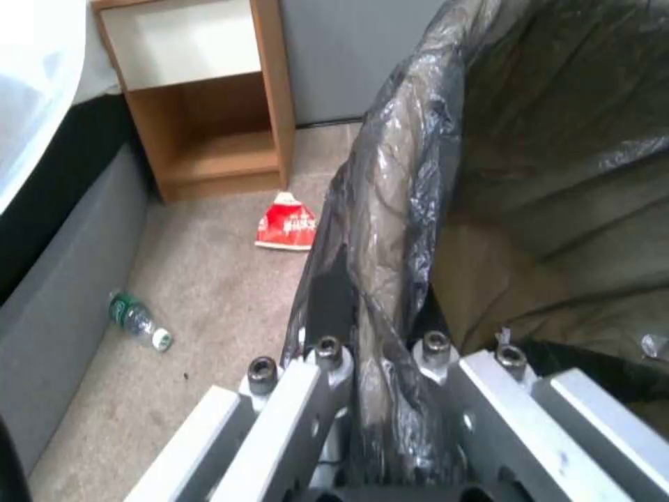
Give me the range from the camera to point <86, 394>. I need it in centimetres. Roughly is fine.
It's roughly 67 centimetres from the lens.
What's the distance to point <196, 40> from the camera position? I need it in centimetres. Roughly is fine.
Somewhere near 84 centimetres.
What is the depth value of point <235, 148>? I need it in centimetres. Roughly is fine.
Somewhere near 113 centimetres.
